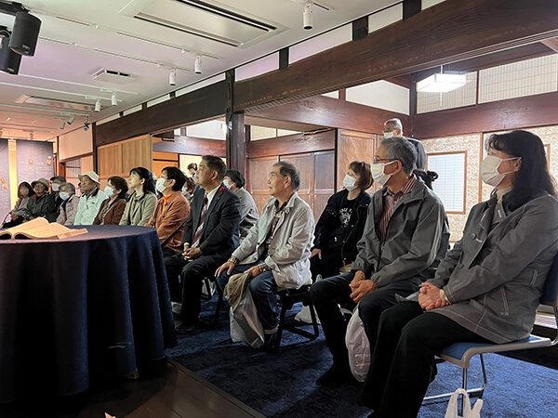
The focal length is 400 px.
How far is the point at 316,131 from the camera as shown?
693 cm

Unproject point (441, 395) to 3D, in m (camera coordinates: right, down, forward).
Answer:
(0.80, 0.92, 2.00)

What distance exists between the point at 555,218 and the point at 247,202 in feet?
8.85

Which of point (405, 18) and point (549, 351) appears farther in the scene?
point (405, 18)

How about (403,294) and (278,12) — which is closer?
(403,294)

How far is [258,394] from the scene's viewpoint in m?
2.07

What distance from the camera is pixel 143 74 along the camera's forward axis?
17.4 ft

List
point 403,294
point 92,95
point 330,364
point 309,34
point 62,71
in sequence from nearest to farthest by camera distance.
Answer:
point 403,294, point 330,364, point 309,34, point 62,71, point 92,95

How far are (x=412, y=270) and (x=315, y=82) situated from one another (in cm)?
245

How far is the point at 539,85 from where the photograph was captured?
5.72m

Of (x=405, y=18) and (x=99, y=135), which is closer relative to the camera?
(x=405, y=18)

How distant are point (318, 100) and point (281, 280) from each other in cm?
396

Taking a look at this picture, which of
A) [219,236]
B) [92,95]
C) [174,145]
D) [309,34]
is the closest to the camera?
[219,236]

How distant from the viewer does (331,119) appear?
6102 millimetres

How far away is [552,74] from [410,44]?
12.5 feet

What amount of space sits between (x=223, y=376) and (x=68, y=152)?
9.35 meters

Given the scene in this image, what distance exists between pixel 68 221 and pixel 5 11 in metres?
3.30

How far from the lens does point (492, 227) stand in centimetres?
174

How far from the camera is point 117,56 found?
4531 millimetres

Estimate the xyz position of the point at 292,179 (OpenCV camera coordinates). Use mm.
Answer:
(95, -207, 2861)

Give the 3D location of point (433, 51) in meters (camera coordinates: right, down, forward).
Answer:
(1.12, -1.14, 2.92)

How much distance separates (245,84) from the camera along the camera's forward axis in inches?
188

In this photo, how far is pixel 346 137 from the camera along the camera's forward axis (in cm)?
637
